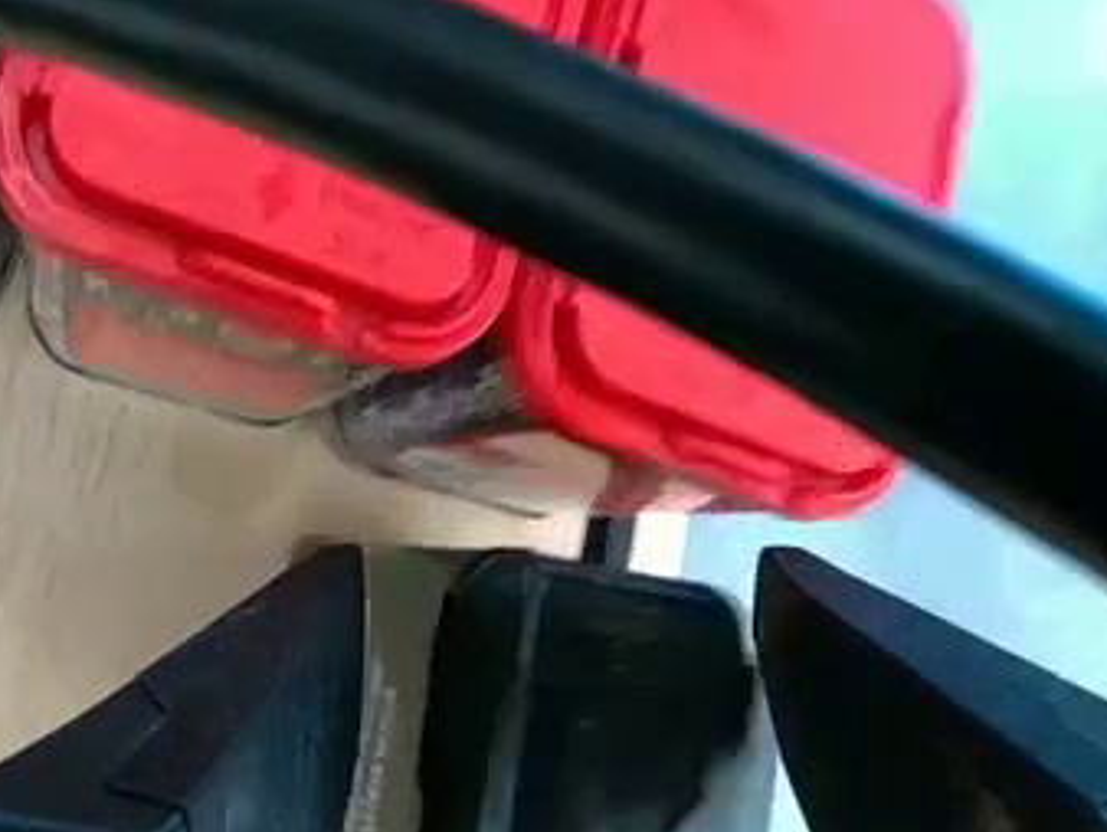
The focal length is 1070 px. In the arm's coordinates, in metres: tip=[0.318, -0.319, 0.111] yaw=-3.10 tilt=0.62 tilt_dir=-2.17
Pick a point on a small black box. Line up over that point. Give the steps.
Small black box: pixel (548, 764)
Where the gripper would land: (571, 591)
Gap right in the picture ≈ -0.009 m
Gap up in the picture ≈ -0.014 m
Picture right, in the arm's axes = (cos(yaw), sin(yaw)) = (cos(-3.10), sin(-3.10)) = (-0.999, -0.042)
Picture up, in the arm's axes = (-sin(yaw), cos(yaw)) = (0.042, -0.999)
Move = gap right × picture right + gap up × picture up = -0.009 × (-0.999, -0.042) + (-0.014) × (0.042, -0.999) = (0.008, 0.014) m
Target = tip + move = (0.318, -0.319) + (0.008, 0.014) = (0.326, -0.305) m
Length of the move = √(0.008² + 0.014²) = 0.016 m
Lined up to begin with (within 0.02 m)? 0.016 < 0.02, so yes
